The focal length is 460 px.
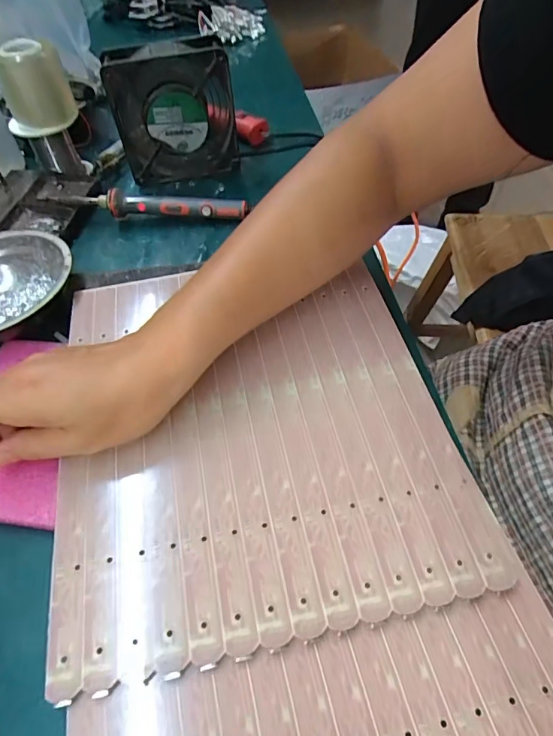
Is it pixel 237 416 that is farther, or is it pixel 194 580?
pixel 237 416

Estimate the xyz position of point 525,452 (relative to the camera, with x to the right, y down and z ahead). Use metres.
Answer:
(0.183, 0.063, 0.332)

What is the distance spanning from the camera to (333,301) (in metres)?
0.362

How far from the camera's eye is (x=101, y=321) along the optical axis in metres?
0.357

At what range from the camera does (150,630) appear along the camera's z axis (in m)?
0.227

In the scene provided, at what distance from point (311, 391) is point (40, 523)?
18.5 centimetres

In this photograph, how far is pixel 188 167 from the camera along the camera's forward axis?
1.698 ft

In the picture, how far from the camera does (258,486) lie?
269 millimetres

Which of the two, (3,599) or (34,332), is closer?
(3,599)

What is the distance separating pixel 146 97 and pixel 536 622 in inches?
21.04

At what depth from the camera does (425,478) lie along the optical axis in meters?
0.269

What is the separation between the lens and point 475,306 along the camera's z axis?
26.23 inches

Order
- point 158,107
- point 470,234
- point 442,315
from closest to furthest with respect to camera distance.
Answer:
1. point 158,107
2. point 470,234
3. point 442,315

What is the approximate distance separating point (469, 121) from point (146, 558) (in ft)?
1.061

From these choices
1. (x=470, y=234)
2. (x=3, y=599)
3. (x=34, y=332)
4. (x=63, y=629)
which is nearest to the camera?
(x=63, y=629)

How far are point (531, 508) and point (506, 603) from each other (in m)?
0.110

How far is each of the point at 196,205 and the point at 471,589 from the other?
399 mm

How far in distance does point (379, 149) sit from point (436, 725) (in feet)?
1.041

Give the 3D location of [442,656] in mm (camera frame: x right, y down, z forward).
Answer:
(81, 142, 219)

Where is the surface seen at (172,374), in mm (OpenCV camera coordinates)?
(-62, 4, 273)

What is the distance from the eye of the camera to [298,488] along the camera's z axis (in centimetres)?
26.8

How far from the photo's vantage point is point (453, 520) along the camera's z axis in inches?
10.08
